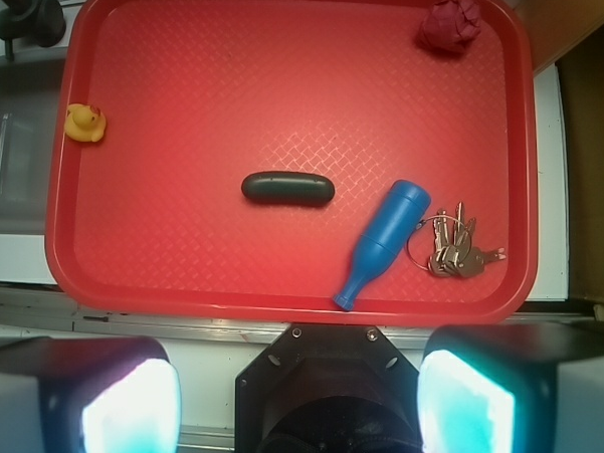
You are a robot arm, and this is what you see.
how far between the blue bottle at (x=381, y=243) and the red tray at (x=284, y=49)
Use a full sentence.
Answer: From the blue bottle at (x=381, y=243) to the red tray at (x=284, y=49) it is 19.2 cm.
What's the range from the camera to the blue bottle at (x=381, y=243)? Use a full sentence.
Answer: The camera is separated from the blue bottle at (x=381, y=243) by 25.2 cm.
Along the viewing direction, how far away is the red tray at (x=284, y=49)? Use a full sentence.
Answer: The red tray at (x=284, y=49) appears at a camera distance of 29.5 cm.
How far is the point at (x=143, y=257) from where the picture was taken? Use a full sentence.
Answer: The estimated depth of the point at (x=143, y=257) from the camera is 27.9 cm.
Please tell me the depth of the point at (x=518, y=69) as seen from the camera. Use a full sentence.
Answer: From the viewpoint of this photo, the point at (x=518, y=69) is 28.6 cm away.
